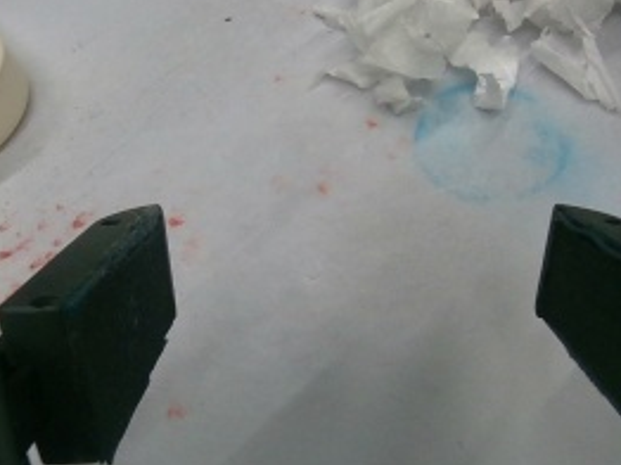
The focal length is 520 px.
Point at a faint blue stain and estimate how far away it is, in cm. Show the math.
Location: (491, 155)
Endpoints: (415, 143), (574, 143)
Size in pixels = 574 − 415 = 159 px
Physical size ≈ 4.6 cm
Depth = focal length × physical size ÷ size in pixels = 520 × 4.6 ÷ 159 = 15.0 cm
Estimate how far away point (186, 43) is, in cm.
19.9
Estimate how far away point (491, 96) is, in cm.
16.1
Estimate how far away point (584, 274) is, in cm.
9.0
